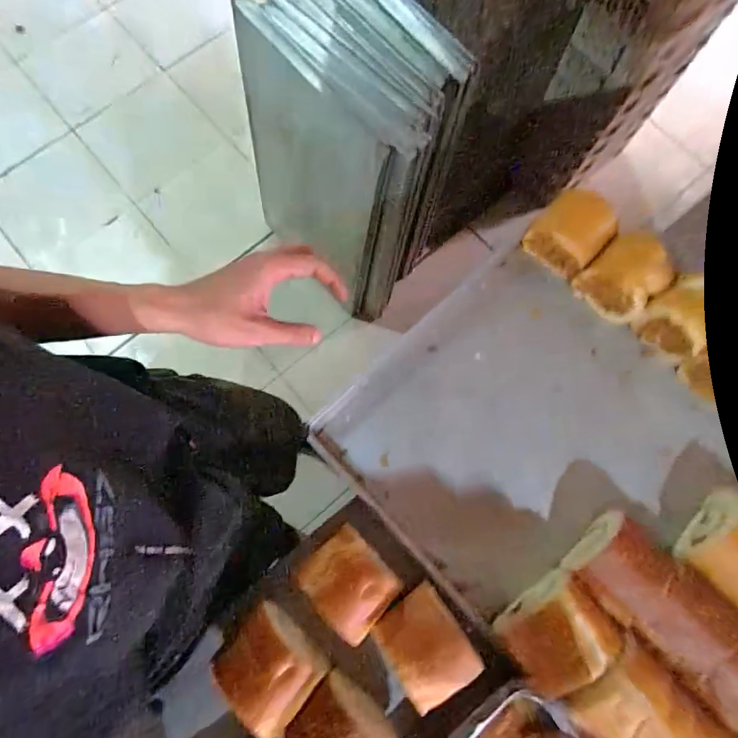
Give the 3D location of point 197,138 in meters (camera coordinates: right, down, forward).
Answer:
(-0.669, -0.896, 1.789)

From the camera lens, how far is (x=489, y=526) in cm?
52.1

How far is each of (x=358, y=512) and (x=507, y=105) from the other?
128.8cm

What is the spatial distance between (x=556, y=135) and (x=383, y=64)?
713mm

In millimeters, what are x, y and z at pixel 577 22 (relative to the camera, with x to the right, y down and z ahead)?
(484, -803, 1065)

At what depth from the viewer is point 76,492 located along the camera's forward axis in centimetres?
23.0

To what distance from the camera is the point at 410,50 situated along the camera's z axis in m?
0.873

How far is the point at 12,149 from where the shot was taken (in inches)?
71.26

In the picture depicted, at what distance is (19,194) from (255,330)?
2049 millimetres

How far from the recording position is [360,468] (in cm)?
53.1

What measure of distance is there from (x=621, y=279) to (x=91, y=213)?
191.6cm

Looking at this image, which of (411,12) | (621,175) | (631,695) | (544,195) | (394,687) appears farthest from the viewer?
(621,175)

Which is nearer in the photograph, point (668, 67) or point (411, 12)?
point (411, 12)

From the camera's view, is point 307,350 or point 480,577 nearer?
point 480,577

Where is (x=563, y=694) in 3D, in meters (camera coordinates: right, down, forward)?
(0.179, 0.299, 0.423)

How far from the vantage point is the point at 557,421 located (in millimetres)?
544

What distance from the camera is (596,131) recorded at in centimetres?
132.2

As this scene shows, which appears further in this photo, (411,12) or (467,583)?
(411,12)

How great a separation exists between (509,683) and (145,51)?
7.354ft

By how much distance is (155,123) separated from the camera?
1777 millimetres

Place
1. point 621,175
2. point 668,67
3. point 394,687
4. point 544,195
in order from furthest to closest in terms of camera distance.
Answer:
point 621,175 > point 544,195 > point 668,67 > point 394,687

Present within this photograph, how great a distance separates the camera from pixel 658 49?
105.2 centimetres

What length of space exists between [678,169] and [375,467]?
1843 millimetres
